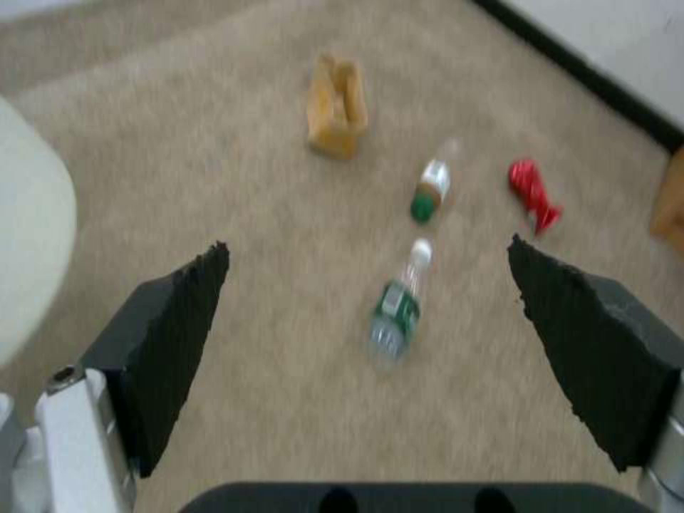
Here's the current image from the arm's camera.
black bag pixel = Black bag not visible.
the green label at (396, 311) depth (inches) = 19
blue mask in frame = No.
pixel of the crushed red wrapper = (534, 192)
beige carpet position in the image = (234, 186)
